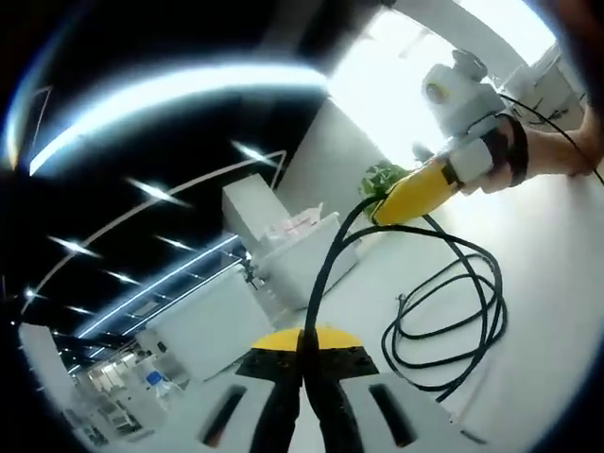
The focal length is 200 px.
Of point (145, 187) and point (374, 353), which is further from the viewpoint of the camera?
point (145, 187)

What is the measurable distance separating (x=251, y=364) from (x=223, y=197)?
348.4cm

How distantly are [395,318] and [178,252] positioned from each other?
488.7 centimetres

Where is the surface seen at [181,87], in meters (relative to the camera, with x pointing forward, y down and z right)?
(1.308, -1.346, -1.183)

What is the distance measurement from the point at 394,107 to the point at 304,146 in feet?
5.736

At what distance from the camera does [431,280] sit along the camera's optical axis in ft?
0.875

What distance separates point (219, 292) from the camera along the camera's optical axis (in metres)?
0.593

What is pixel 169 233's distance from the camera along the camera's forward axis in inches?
131.72

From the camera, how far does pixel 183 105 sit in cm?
164.4

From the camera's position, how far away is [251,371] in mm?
62

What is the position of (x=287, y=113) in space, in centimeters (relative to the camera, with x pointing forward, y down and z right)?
(268.8, -172.7, -22.8)

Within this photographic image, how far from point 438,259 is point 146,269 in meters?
5.212

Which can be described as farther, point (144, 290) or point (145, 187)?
point (144, 290)

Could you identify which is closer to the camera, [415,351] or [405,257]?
[415,351]

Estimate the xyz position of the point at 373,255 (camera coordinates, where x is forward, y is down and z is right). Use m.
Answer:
(0.764, 0.118, 0.290)

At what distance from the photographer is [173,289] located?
4.437 meters

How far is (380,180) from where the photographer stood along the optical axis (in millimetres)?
905

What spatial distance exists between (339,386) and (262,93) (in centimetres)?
279.6

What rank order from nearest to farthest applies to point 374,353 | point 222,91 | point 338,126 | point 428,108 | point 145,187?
point 428,108
point 374,353
point 222,91
point 145,187
point 338,126

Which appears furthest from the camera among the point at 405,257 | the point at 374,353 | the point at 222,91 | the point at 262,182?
the point at 262,182

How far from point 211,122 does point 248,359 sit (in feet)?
8.916

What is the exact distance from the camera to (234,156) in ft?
9.525

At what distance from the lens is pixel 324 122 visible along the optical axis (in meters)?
2.798
